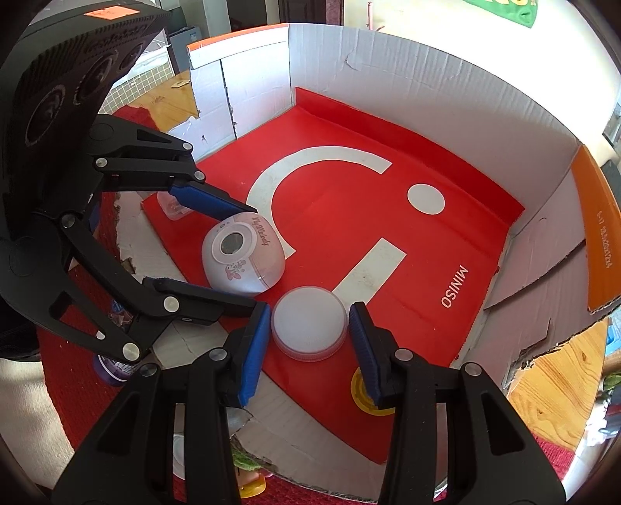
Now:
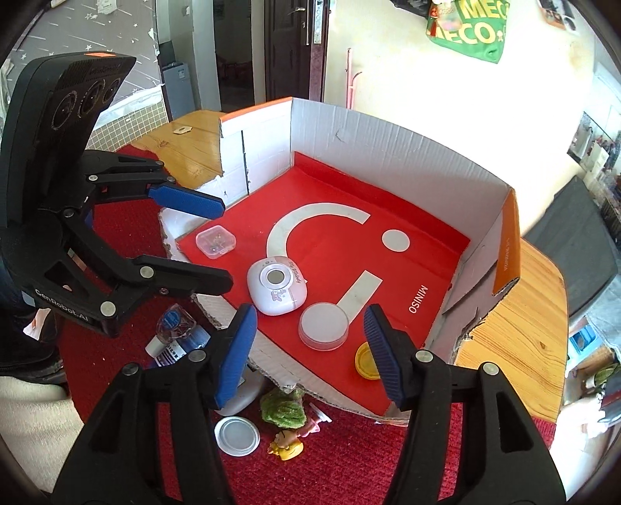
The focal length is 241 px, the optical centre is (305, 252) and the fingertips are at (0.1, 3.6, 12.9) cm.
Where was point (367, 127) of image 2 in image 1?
[385, 48]
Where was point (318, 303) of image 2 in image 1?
[305, 287]
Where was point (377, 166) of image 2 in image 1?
[400, 98]
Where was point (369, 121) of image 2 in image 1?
[387, 40]
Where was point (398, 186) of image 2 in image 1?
[429, 125]
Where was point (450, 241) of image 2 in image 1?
[497, 206]
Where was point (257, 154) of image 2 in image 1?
[244, 89]
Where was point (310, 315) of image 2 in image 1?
[289, 305]
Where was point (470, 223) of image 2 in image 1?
[525, 183]
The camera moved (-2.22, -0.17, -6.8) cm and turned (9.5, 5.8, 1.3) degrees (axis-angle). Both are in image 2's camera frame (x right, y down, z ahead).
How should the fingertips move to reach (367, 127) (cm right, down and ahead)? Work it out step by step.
Match in image 1: (385, 48)
Lens distortion: too large to triangulate
Depth ≈ 22.7 cm
Right of the camera ≈ 6.6 cm
Down from the camera ≈ -13.5 cm
Offset = (right, down, depth) - fingertips = (6.6, -13.5, 22.7) - (0.1, 3.6, 12.9) = (6.5, -17.1, 9.8) cm
Between the fingers? no
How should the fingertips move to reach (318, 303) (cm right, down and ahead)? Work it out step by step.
Match in image 1: (305, 287)
Lens distortion: small
With the camera's turn undone = (305, 287) rotated by (-9.5, -5.8, -1.3) degrees = (281, 330)
Parallax in x = 281 - 318 = -37 px
Pixels from centre = 281 - 305 = -24 px
Depth = (focal length · move right - pixels from centre · move ahead) / parallax = (241 · (-2.22) - (-24) · (-6.8)) / (-37) = (-535.02 - 163.2) / (-37) = -698.22 / (-37) = 18.9 cm
Right of the camera = (x - centre x) · depth / focal length = (318 - 305) · 18.9 / 241 = 1.0 cm
Down from the camera = (y - centre y) · depth / focal length = (303 - 252) · 18.9 / 241 = 4.0 cm
Offset = (right, down, depth) - fingertips = (1.0, 4.0, 18.9) - (0.1, 3.6, 12.9) = (0.9, 0.4, 6.0) cm
Between the fingers? no
